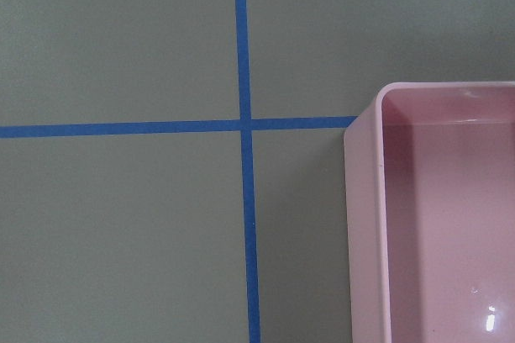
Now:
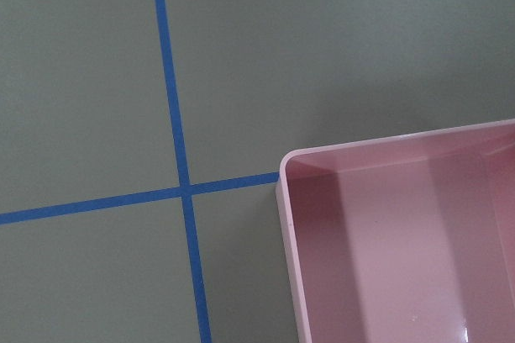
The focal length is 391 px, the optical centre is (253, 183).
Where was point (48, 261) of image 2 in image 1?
[92, 182]
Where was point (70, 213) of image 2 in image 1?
[119, 133]
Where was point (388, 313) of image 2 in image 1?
[446, 280]
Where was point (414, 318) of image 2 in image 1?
[473, 289]
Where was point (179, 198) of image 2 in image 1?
[238, 132]
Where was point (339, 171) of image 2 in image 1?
[415, 124]
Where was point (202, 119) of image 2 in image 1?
[272, 49]
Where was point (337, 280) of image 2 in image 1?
[397, 239]
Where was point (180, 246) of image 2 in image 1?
[234, 184]
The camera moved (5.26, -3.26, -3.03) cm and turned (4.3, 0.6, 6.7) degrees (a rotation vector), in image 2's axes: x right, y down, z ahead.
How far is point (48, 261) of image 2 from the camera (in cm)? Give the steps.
In image 1: (92, 182)
Lens distortion: small
Without the rotation = (92, 182) rotated by (-4.3, -0.6, -6.7) degrees = (89, 231)
Disparity in x = 89 - 48 = 41 px
Pixels from centre = 89 - 253 = -164 px
Depth = (focal length * move right - pixels from centre * move ahead) / disparity = (391 * 5.26 - (-164) * (-3.03)) / 41 = (2056.66 - 496.92) / 41 = 1559.74 / 41 = 38.0 cm
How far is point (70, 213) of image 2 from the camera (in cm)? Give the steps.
In image 1: (119, 133)
Lens distortion: small
Without the rotation = (119, 133) rotated by (-4.3, -0.6, -6.7) degrees = (112, 179)
Disparity in x = 112 - 70 = 42 px
Pixels from centre = 112 - 253 = -141 px
Depth = (focal length * move right - pixels from centre * move ahead) / disparity = (391 * 5.26 - (-141) * (-3.03)) / 42 = (2056.66 - 427.23) / 42 = 1629.43 / 42 = 38.8 cm
